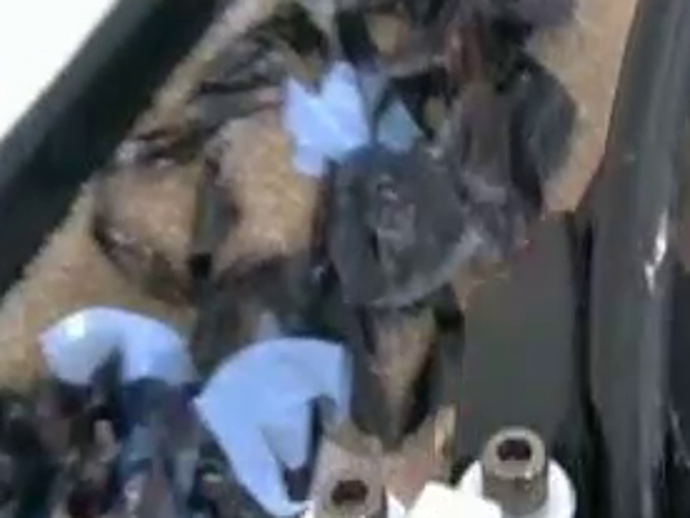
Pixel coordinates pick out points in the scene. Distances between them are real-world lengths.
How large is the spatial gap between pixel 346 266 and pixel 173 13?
110 millimetres

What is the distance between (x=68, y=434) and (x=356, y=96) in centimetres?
16.0

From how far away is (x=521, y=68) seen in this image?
38.6 cm

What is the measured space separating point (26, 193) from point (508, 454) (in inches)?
11.89

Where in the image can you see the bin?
(656, 196)

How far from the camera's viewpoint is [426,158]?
371mm

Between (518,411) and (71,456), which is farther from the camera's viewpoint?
(71,456)

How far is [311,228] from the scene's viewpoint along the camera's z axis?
378 millimetres

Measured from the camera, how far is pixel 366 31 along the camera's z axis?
0.39 metres

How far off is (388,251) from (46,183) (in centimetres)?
14.0

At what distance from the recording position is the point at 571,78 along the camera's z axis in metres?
0.39

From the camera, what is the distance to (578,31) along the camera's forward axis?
40.0 centimetres

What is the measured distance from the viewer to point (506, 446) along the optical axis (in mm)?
92

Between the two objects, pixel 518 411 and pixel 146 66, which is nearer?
pixel 518 411

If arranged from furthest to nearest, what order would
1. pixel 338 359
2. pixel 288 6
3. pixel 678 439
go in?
pixel 288 6 → pixel 338 359 → pixel 678 439

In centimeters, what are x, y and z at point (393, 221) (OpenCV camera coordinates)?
(2.3, -1.3, 36.5)

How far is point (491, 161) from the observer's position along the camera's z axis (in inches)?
14.52

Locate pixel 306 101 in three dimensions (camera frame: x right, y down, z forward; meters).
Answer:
(-0.016, -0.054, 0.382)
